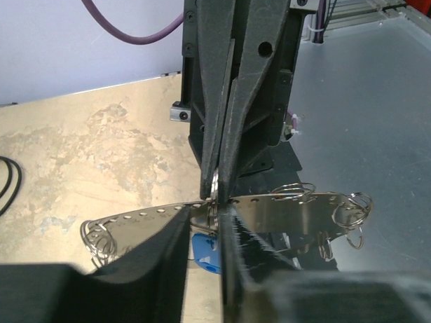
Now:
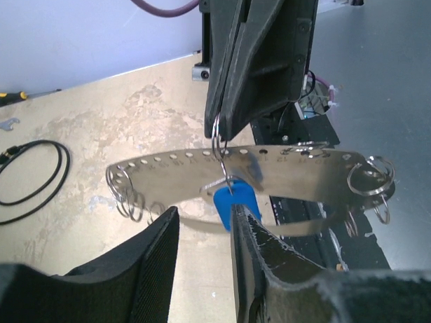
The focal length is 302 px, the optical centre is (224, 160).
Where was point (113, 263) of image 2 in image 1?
on the gripper
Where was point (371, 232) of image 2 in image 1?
[332, 257]
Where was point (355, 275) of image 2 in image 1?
on the gripper
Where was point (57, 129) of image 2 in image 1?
[9, 145]
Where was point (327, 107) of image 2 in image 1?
[290, 135]
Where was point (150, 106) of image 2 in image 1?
[114, 126]
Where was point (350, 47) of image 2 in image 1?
[312, 80]
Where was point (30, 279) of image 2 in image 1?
on the gripper
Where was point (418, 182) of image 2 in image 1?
[374, 208]
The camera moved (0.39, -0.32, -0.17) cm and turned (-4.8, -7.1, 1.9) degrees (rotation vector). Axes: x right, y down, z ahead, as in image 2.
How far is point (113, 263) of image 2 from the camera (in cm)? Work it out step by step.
Same point in image 1: it moves with the camera, so can't triangulate
Depth: about 7.8 cm
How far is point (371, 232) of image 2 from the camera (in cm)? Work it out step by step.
Same point in image 1: (332, 257)
Lens distortion: small
Without the rotation = (332, 257) rotated by (4.8, 7.1, -1.9) degrees = (376, 230)
Shift in x = 376 - 371 = 5 px, too small to triangulate
Depth: about 36.9 cm
